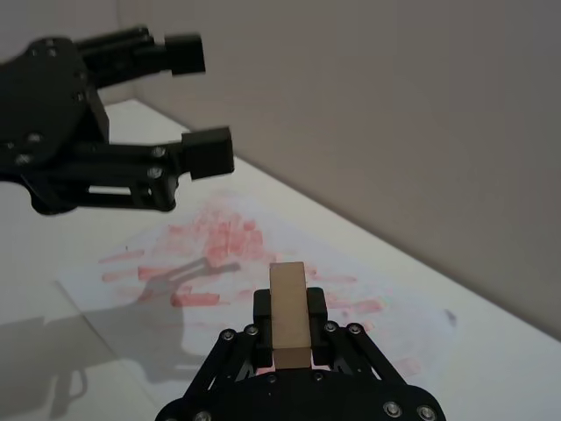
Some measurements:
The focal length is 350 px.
<question>Which would the camera see as farther away: point (243, 317) or point (457, 39)?</question>
<answer>Point (243, 317)</answer>
<question>Need depth of point (271, 283) from the camera.</question>
<answer>6.5in</answer>
<question>Point (48, 206) vs point (417, 130), which is nearer the lens?</question>
<answer>Point (48, 206)</answer>
